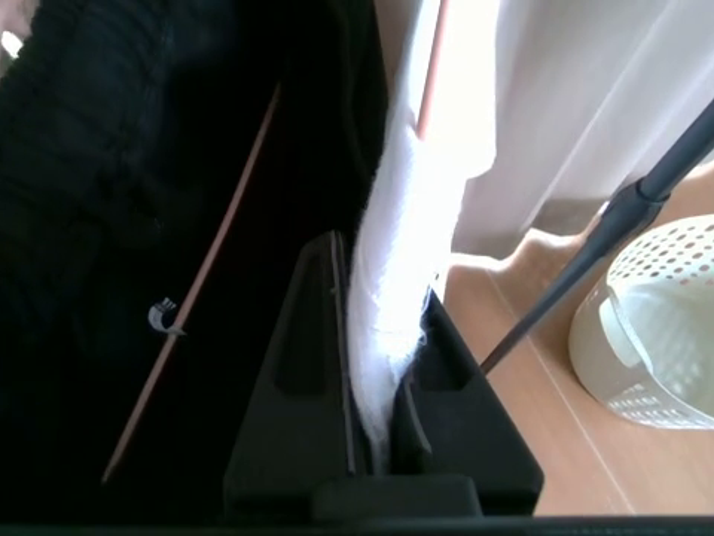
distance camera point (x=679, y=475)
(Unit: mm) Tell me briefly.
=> Looking through the camera, point (x=679, y=475) is about 1040 millimeters away.
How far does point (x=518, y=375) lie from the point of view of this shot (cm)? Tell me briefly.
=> Seen from the camera, point (x=518, y=375) lies at a depth of 115.7 centimeters.
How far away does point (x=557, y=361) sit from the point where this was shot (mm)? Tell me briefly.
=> Relative to the camera, point (x=557, y=361) sits at a depth of 1168 millimeters.
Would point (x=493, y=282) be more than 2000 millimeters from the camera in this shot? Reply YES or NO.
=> NO
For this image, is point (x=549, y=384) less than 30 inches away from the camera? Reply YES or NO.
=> NO
